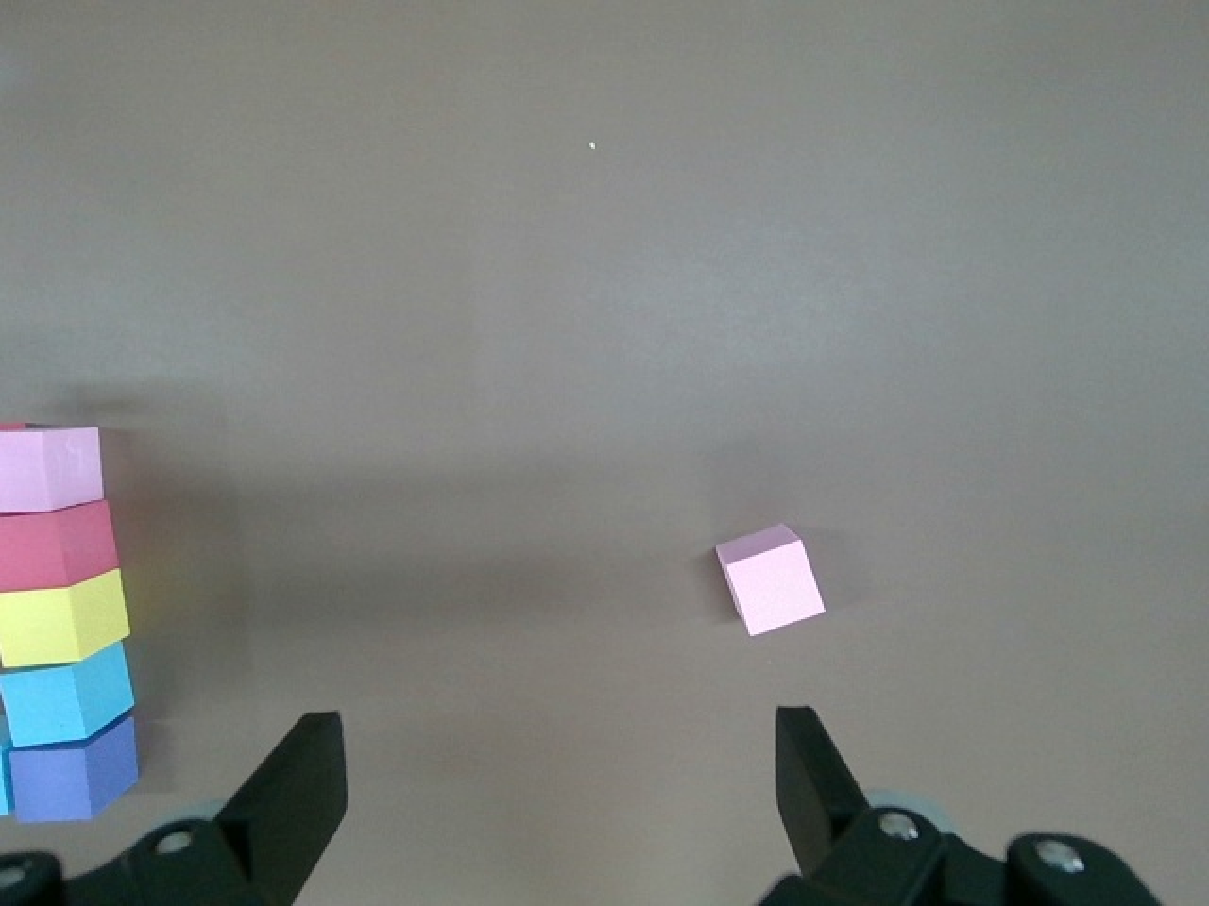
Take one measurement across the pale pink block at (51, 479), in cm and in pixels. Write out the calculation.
Real span ≈ 6.0 cm
Edges: (51, 429), (51, 508)
Span in pixels = 508 - 429 = 79 px
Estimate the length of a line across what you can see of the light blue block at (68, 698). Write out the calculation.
Real span ≈ 5.9 cm
Edges: (60, 667), (79, 738)
Span in pixels = √((79 - 60)² + (738 - 667)²) = 73 px
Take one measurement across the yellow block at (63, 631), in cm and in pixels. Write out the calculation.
Real span ≈ 5.8 cm
Edges: (55, 590), (70, 662)
Span in pixels = √((70 - 55)² + (662 - 590)²) = 74 px
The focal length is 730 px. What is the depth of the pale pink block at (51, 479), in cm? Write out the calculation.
Depth = focal length · real span / span in pixels = 730 · 6.0 / 79 = 55.4 cm
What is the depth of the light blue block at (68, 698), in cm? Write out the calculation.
Depth = focal length · real span / span in pixels = 730 · 5.9 / 73 = 59.0 cm
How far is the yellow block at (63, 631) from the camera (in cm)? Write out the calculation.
Depth = focal length · real span / span in pixels = 730 · 5.8 / 74 = 57.2 cm
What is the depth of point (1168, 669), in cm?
61.8
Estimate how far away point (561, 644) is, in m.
0.624
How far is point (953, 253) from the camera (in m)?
0.585
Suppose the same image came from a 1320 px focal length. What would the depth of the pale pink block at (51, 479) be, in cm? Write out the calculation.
Depth = focal length · real span / span in pixels = 1320 · 6.0 / 79 = 100.3 cm
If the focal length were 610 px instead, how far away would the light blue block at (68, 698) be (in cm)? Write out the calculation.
Depth = focal length · real span / span in pixels = 610 · 5.9 / 73 = 49.3 cm
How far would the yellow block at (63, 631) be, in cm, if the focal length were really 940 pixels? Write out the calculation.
Depth = focal length · real span / span in pixels = 940 · 5.8 / 74 = 73.7 cm
